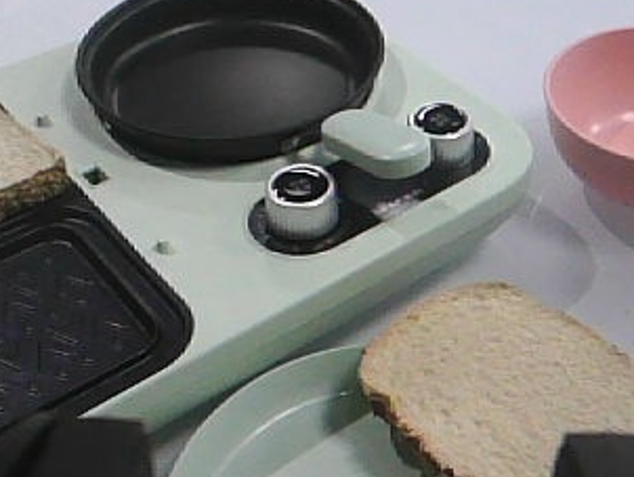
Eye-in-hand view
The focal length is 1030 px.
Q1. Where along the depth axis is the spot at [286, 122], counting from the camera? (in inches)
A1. Looks like 21.4 inches.

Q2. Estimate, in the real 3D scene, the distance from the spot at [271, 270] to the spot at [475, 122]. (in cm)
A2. Roughly 14.8 centimeters.

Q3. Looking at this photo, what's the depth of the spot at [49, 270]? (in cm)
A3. Roughly 47.6 centimeters from the viewpoint.

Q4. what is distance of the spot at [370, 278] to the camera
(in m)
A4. I'd say 0.470 meters.

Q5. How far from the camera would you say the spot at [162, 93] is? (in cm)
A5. 57.4 centimeters, roughly.

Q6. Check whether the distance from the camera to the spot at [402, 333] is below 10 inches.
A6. no

